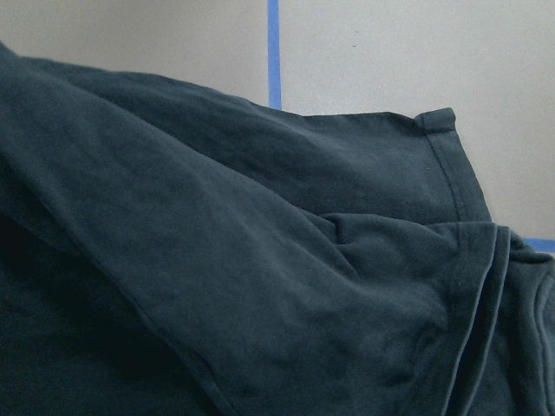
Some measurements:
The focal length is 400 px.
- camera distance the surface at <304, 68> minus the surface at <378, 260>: 100 mm.
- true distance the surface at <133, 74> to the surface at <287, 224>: 156 mm.
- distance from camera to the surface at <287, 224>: 223 mm.
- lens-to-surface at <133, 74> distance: 277 mm.
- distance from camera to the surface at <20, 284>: 201 mm.
